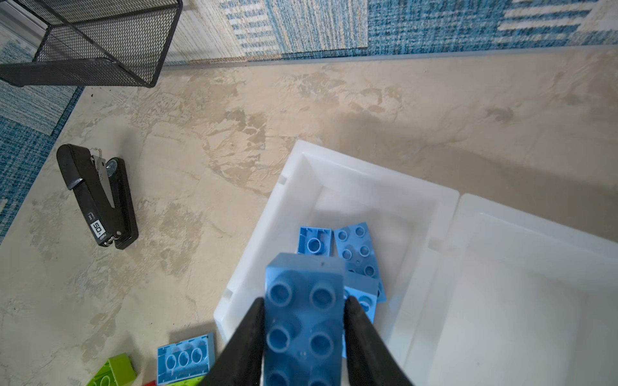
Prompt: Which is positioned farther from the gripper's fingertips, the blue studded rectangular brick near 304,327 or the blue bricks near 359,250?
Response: the blue bricks

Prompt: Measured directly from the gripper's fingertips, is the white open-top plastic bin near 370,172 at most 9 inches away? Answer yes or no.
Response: yes

